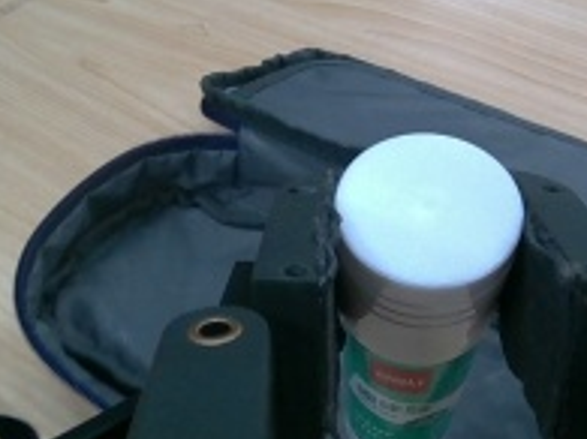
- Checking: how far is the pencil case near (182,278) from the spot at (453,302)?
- Around 19.4 cm.
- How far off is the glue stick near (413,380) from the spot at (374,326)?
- The distance is about 1.8 cm.
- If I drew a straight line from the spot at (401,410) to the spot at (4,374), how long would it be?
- They're about 19.2 cm apart.
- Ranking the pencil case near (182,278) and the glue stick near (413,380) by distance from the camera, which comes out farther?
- The pencil case is further away.
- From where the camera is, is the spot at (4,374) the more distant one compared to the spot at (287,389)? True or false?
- true
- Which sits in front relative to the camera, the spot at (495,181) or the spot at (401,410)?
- Should be the spot at (495,181).
